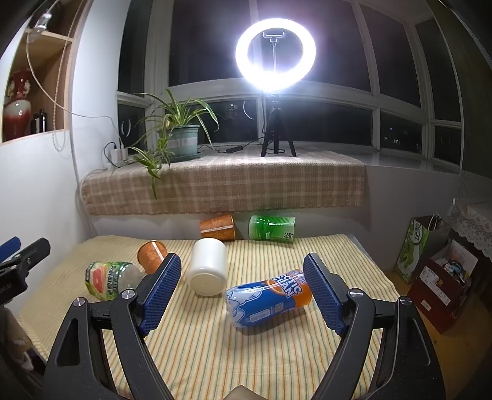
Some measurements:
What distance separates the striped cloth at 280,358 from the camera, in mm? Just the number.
188
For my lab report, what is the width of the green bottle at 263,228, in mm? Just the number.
61
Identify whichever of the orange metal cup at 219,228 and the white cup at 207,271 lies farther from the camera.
orange metal cup
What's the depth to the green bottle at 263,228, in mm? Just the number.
462
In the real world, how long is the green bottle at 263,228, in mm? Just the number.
110
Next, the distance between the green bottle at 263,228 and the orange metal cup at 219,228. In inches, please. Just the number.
4.3
